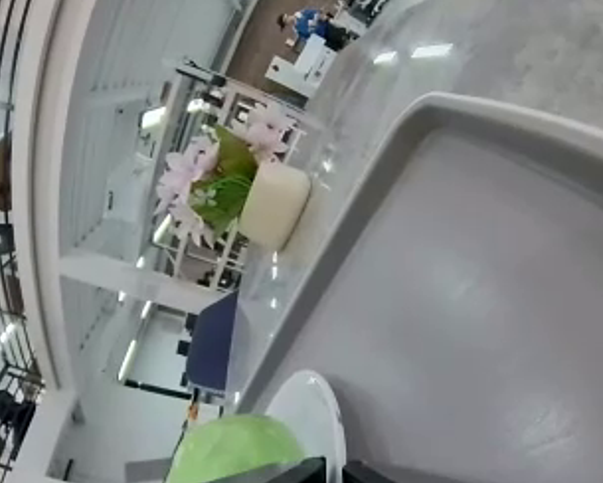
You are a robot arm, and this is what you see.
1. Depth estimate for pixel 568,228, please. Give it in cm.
7.1cm
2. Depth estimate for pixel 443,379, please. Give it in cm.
9.0cm
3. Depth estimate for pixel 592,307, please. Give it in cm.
5.6cm
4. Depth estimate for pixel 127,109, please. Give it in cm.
336.8cm
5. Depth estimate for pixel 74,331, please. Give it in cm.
338.8cm
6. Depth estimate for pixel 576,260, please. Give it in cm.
6.5cm
